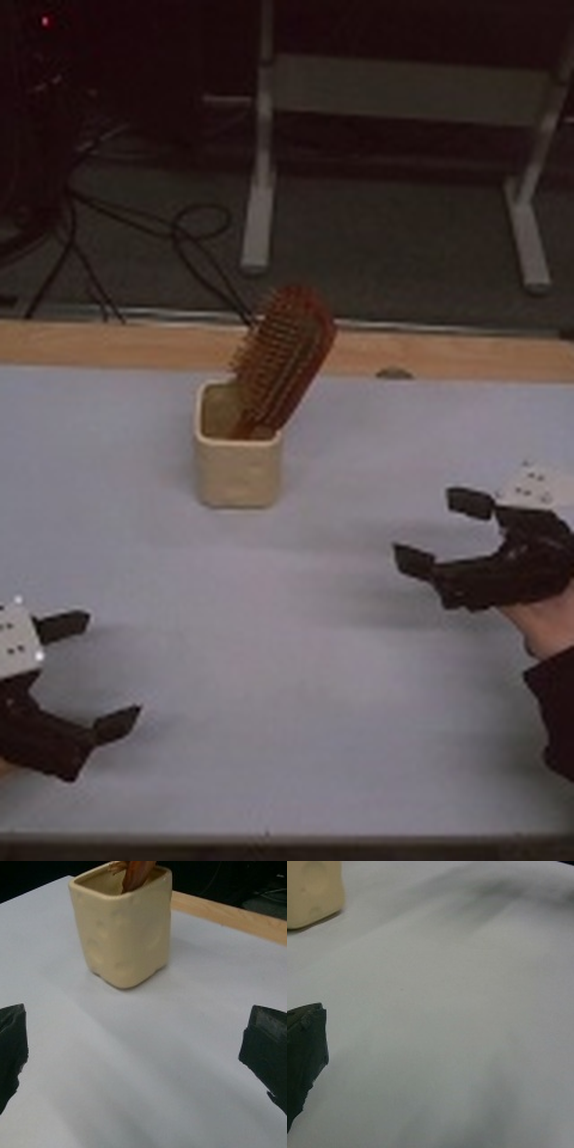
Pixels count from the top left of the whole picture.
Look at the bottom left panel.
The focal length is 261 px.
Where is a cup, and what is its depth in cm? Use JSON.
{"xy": [122, 921], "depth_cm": 23.4}
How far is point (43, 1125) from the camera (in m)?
0.20
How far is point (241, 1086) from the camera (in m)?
0.20
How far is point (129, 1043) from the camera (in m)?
0.25
